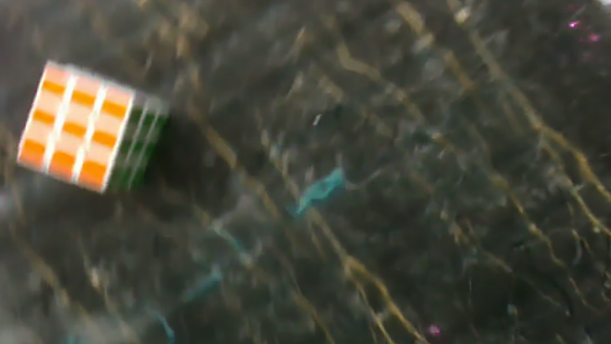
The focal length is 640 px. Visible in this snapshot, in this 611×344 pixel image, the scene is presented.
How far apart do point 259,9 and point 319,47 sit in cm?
4.5

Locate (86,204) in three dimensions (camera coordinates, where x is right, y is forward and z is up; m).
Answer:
(-0.142, 0.428, -0.021)

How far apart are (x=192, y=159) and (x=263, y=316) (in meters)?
0.111

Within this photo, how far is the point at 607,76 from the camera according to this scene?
379mm

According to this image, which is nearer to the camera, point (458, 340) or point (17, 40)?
point (458, 340)

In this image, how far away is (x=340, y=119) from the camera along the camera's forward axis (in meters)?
0.402

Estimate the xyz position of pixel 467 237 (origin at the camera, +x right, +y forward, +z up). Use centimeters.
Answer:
(10.0, 39.4, -4.1)

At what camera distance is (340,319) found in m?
0.407

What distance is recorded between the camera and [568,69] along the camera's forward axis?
381 millimetres

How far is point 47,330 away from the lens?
435 millimetres

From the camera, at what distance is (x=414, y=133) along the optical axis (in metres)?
0.396

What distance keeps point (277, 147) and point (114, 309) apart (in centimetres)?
15.1

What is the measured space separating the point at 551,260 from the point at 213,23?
0.256 m

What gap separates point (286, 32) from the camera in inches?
15.92

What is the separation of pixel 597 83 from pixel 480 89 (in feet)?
0.225

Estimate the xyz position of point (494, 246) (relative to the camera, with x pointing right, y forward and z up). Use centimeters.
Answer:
(11.7, 39.2, -4.6)

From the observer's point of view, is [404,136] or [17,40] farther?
[17,40]

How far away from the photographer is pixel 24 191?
43.3cm

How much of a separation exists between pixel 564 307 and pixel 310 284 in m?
0.157

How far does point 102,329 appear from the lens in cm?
43.0
